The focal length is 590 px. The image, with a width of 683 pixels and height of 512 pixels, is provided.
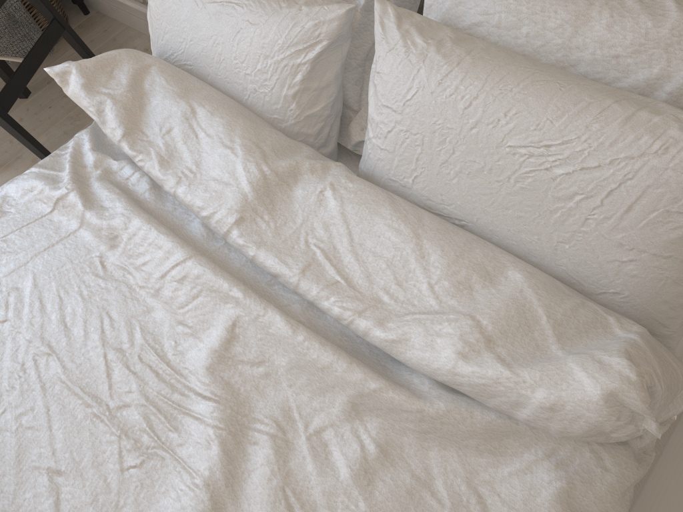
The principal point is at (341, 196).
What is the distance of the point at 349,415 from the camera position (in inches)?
28.8

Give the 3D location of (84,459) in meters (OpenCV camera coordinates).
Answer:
(-0.34, 0.35, 0.79)

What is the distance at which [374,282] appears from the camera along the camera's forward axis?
79cm

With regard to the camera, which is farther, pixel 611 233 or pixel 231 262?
pixel 231 262

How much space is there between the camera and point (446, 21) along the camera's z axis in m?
0.86

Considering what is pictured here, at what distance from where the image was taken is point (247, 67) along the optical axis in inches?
40.0

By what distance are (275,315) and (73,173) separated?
53 cm

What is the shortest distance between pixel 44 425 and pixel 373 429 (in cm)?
47

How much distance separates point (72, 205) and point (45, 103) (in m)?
1.27

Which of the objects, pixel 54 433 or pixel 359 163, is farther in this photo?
pixel 359 163

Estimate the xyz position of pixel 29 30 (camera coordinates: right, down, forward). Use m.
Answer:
(-1.14, -0.61, 2.15)

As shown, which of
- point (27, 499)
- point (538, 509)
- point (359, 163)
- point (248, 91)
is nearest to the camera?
point (538, 509)

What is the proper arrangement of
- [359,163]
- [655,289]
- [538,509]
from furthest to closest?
[359,163]
[655,289]
[538,509]

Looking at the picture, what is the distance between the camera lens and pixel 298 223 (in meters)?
0.88

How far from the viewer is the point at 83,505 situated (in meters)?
0.75

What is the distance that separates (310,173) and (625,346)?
493 mm

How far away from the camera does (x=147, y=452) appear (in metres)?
0.77

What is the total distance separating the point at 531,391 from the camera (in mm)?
601

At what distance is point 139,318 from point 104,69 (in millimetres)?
478

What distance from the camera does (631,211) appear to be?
0.65 m

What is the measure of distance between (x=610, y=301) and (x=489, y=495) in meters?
0.27

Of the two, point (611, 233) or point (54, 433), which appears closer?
point (611, 233)

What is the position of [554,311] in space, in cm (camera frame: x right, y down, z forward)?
(24, 13, 67)
